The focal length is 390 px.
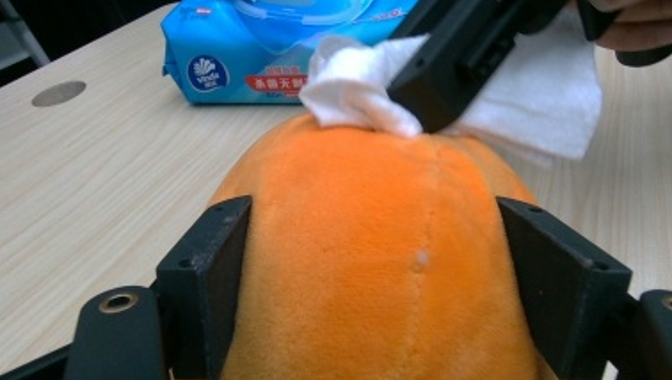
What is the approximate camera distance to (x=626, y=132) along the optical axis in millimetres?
243

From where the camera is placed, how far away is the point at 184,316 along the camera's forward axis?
0.216ft

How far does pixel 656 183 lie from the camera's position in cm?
21.0

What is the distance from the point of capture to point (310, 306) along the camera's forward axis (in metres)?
0.072

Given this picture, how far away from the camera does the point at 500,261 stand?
0.082 m

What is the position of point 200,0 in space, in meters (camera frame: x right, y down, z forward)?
(-0.103, -0.144, 0.296)

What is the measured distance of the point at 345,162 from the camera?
0.289 ft

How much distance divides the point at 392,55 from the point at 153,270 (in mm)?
167

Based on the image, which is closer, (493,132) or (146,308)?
(146,308)

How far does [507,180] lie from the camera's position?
10.2 cm

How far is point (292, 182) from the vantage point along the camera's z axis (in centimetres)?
8.8

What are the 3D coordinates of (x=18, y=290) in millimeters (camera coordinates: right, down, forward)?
(-170, 54, 205)

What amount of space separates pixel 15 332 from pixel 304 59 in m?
0.228

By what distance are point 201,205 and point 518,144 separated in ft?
0.595

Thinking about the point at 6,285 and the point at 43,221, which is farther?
the point at 43,221

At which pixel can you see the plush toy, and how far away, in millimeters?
(379, 277), 73 millimeters

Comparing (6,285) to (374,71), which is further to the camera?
(6,285)
